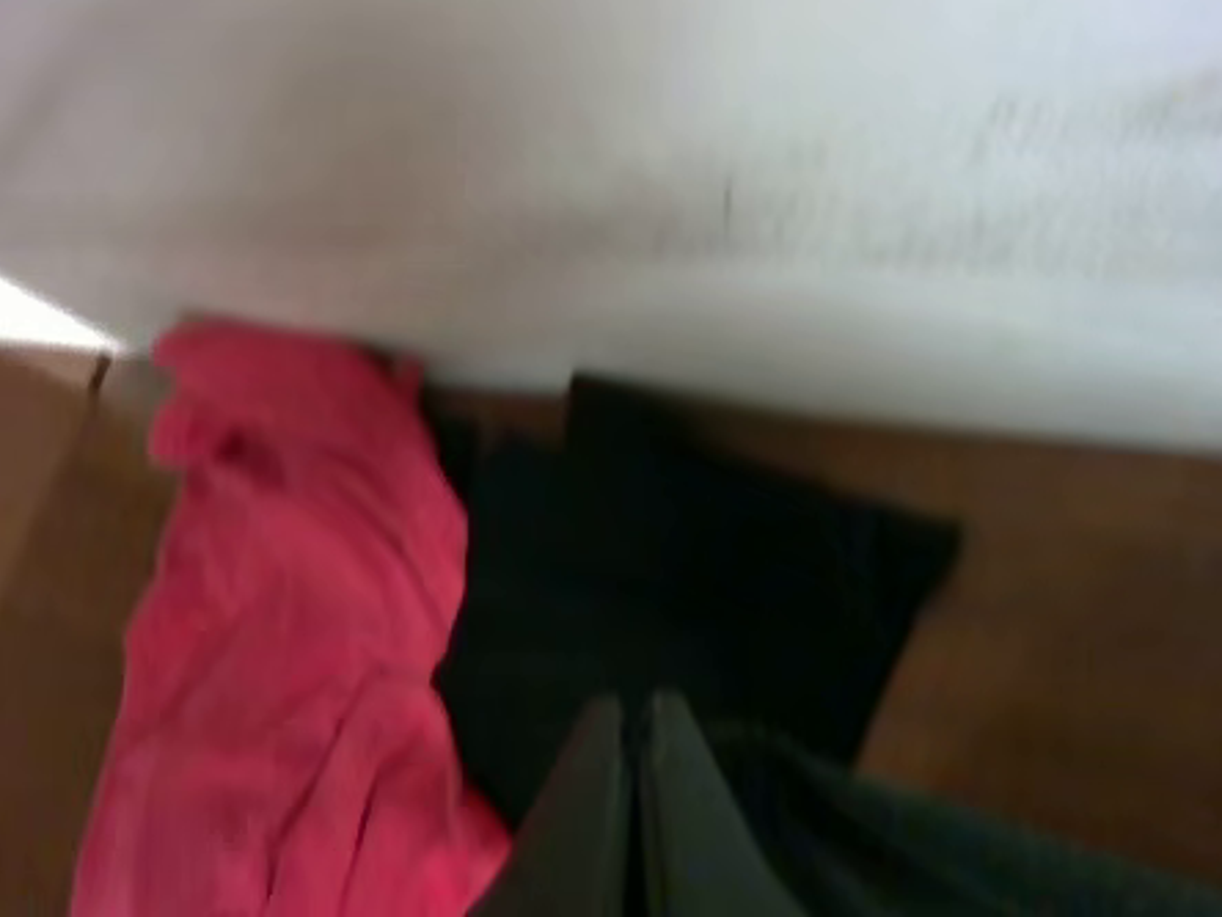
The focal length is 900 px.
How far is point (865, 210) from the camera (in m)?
0.225
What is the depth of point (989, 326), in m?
0.262
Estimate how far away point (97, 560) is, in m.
0.456
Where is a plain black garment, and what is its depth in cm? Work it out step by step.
Location: (678, 571)
Edge pixels: (470, 565), (864, 729)
Span in pixels = √((864 - 470)² + (729 - 565)²) = 427 px
True span ≈ 16.1 cm
Depth = focal length × true span / span in pixels = 900 × 16.1 / 427 = 33.9 cm
